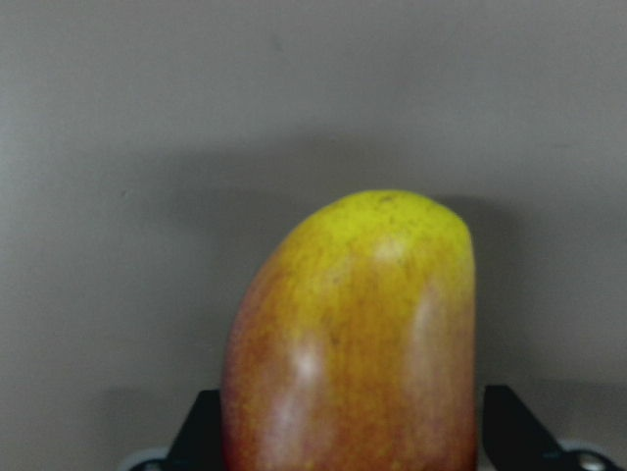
1. Say how far pixel column 267, row 207 is from pixel column 424, row 261. [centimetres] Answer in JSON.
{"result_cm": 5.6}
2. Is the distance from the camera to pixel column 267, row 207 greater than the distance to pixel column 424, row 261? Answer in JSON.
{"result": true}
3. Say how far pixel column 185, row 396 is from pixel column 506, row 15. [centimetres] Answer in JSON.
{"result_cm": 15.6}
4. How far away from the viewer does pixel column 215, row 402 sit in centimetres? Answer in JSON.
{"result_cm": 13.6}
